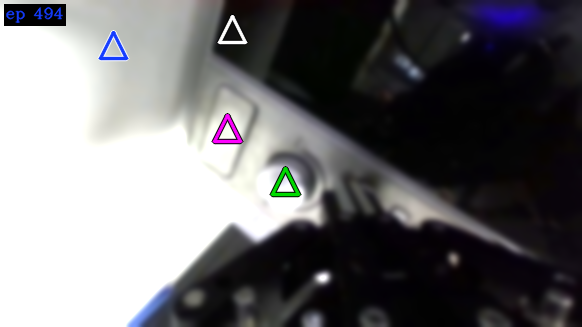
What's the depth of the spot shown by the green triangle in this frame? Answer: 19 centimetres
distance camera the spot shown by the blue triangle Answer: 16 centimetres
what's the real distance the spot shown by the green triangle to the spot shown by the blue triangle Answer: 11 centimetres
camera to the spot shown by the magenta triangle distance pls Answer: 20 centimetres
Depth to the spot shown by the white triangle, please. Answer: 18 centimetres
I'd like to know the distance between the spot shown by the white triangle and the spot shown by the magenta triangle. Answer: 6 centimetres
